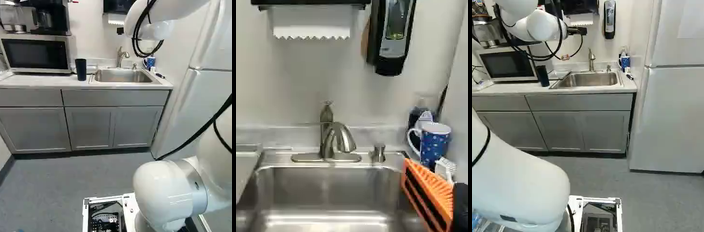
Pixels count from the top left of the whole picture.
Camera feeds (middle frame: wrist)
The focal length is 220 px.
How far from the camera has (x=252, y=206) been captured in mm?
671

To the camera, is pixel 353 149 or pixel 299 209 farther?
pixel 299 209

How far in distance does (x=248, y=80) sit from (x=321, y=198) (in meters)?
0.52

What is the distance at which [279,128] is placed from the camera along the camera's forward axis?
0.84 meters

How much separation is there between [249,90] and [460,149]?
75.1cm

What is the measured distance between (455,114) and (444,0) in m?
0.37

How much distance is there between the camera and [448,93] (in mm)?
826

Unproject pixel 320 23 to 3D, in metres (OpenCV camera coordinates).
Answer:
(-0.082, -0.237, 0.564)

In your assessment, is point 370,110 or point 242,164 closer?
point 242,164

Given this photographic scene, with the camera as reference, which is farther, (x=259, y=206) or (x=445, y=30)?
(x=445, y=30)

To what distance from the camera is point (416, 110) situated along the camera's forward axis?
0.87m

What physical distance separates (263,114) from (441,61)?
68.6 centimetres

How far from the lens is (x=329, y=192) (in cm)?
81.0

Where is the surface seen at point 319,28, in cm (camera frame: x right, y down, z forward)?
(-8.5, -22.6, 56.6)

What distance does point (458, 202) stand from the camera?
134 millimetres

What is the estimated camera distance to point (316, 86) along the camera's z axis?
2.704ft

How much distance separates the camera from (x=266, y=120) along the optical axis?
0.85 m
